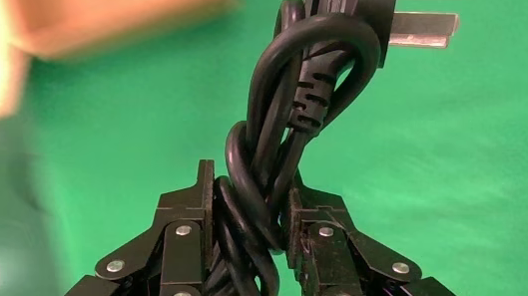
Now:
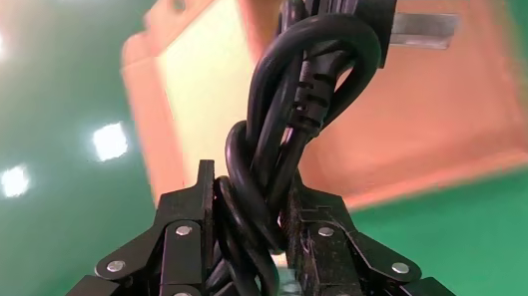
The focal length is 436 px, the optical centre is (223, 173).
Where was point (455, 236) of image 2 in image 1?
[136, 106]
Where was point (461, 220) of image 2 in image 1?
[140, 91]
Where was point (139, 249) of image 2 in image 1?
on the gripper
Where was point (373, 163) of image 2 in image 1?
[65, 38]
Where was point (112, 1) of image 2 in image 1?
out of view
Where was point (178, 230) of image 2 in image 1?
on the gripper
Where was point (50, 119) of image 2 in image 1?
out of view
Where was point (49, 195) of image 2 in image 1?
out of view
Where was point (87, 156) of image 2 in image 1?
out of view
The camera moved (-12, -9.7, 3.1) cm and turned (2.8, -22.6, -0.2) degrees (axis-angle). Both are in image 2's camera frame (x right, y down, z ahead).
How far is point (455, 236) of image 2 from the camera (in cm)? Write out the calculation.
In image 1: (136, 106)
Lens distortion: small
Without the rotation = (136, 106) rotated by (-2.8, 22.6, 0.2) degrees = (310, 128)
Disparity in x = 310 - 455 = -145 px
Pixels from centre = 310 - 223 = 87 px
Depth = (focal length * move right - pixels from centre * move ahead) / disparity = (436 * (-12) - 87 * 3.1) / (-145) = (-5232 - 269.7) / (-145) = -5501.7 / (-145) = 37.9 cm
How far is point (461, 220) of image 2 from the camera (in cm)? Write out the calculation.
In image 1: (140, 91)
Lens distortion: small
Without the rotation = (140, 91) rotated by (-2.8, 22.6, 0.2) degrees = (315, 113)
Disparity in x = 315 - 461 = -146 px
Pixels from centre = 315 - 223 = 92 px
Depth = (focal length * move right - pixels from centre * move ahead) / disparity = (436 * (-12) - 92 * 3.1) / (-146) = (-5232 - 285.2) / (-146) = -5517.2 / (-146) = 37.8 cm
